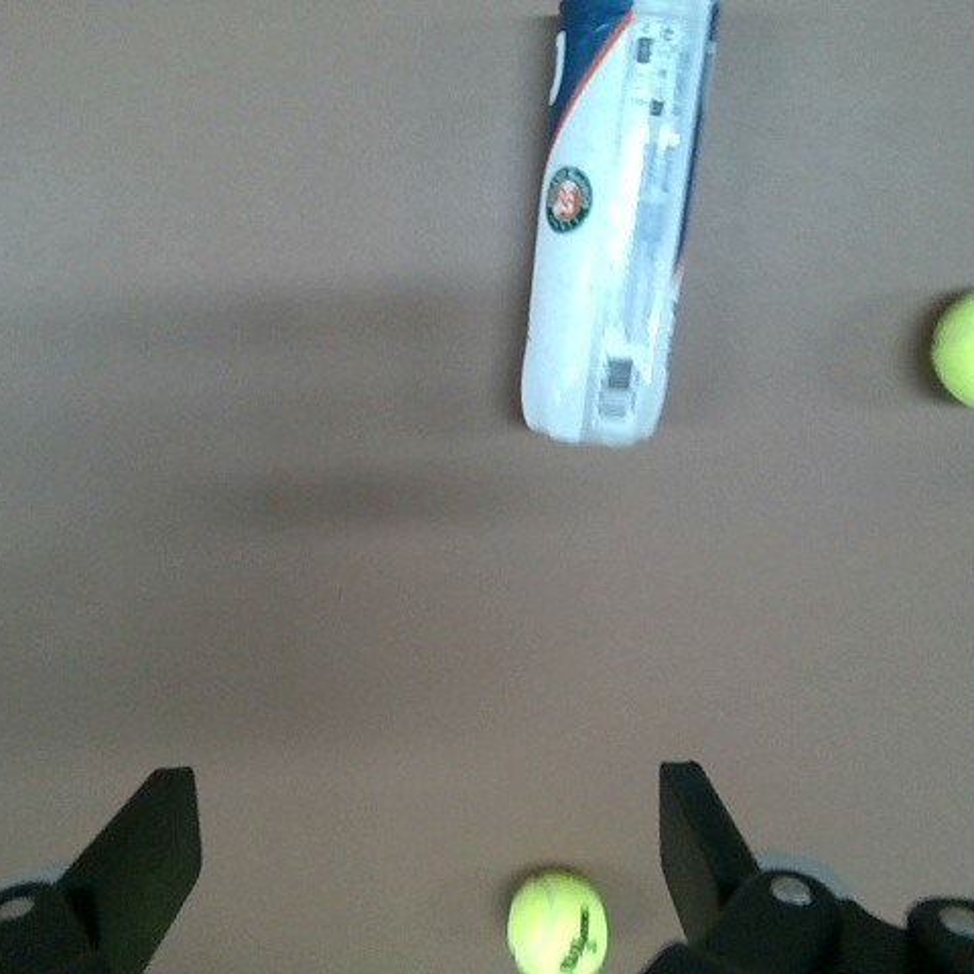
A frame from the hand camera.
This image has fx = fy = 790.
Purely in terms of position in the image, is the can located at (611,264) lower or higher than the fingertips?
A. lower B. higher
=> B
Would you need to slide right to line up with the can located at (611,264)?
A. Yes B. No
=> A
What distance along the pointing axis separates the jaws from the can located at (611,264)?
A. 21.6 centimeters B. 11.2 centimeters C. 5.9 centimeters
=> A
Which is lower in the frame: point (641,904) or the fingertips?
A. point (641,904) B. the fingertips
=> A
